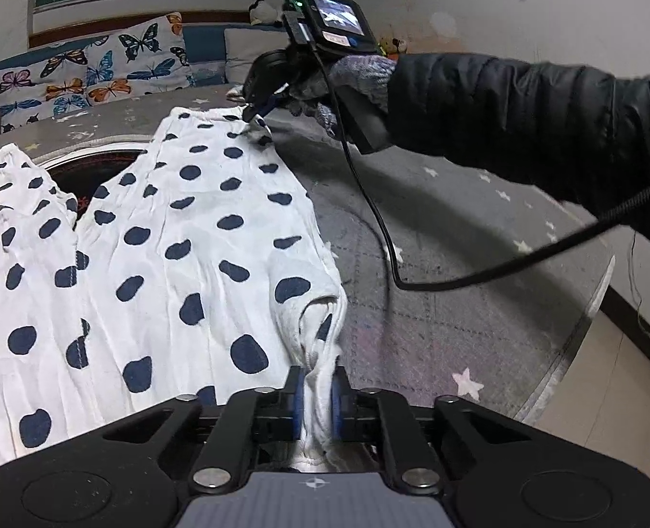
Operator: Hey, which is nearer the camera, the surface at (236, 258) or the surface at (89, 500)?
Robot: surface at (89, 500)
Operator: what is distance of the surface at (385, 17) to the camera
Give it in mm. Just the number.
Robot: 1898
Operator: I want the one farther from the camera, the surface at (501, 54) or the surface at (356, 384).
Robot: surface at (501, 54)
